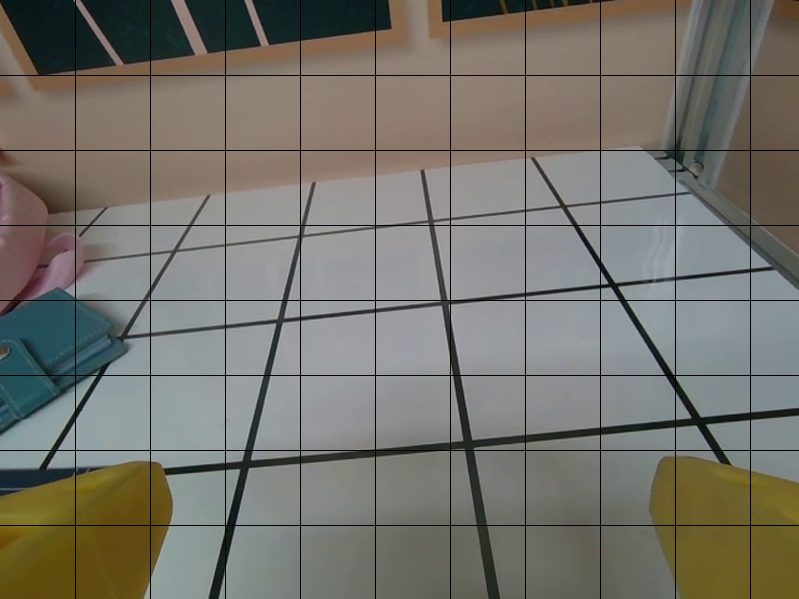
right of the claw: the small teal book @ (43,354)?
no
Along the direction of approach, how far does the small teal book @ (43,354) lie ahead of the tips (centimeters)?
16.7
